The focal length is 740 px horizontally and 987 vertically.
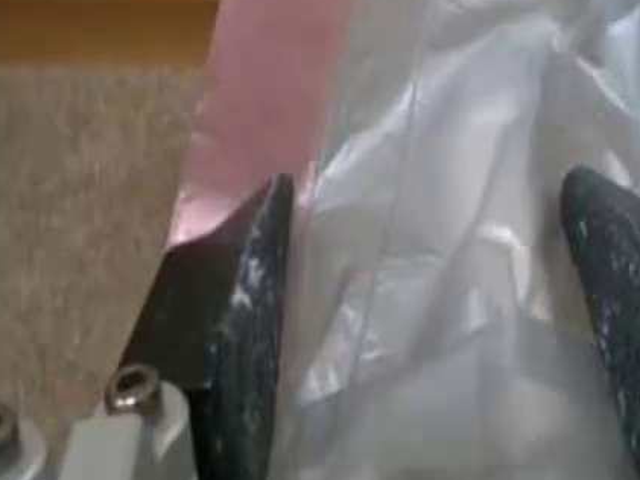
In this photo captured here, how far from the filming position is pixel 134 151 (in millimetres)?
493

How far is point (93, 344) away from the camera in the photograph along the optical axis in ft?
1.441

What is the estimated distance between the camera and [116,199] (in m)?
0.479

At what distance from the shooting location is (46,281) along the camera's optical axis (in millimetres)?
453

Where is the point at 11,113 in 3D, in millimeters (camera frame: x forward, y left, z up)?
(500, 202, 63)

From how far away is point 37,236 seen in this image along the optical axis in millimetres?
465

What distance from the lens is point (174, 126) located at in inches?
19.75

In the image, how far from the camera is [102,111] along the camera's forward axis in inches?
19.87

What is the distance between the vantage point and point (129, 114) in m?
0.505

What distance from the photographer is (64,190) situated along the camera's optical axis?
47.9 centimetres
